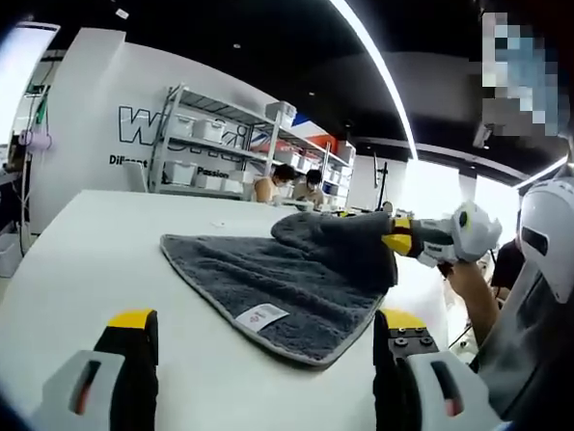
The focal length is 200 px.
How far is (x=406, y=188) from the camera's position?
216.95 inches

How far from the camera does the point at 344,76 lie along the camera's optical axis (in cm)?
260.0

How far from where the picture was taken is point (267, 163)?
2762 mm

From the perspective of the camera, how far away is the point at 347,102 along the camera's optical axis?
3.454 metres

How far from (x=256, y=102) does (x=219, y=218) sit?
3.096 metres

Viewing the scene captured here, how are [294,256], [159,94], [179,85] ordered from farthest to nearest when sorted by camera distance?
[159,94]
[179,85]
[294,256]

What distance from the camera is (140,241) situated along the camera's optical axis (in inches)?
11.99

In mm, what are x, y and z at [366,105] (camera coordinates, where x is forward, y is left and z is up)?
(3431, -1606, 2190)

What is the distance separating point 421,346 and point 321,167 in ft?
14.345

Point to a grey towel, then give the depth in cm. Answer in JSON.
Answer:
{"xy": [260, 277], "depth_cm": 25.7}

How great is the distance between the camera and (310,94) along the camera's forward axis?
330.4cm

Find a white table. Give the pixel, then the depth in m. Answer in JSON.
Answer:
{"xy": [116, 248], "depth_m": 0.245}

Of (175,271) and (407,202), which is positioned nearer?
(175,271)

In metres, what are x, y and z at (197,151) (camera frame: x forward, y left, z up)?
(2.548, 1.235, 0.895)

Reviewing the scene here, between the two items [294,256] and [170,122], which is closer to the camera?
[294,256]

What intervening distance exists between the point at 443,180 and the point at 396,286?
21.034 ft

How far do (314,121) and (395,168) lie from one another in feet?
10.568

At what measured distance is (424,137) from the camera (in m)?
4.060

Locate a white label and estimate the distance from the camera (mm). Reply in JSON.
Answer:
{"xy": [261, 316], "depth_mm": 183}

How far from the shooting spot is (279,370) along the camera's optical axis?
0.129 metres
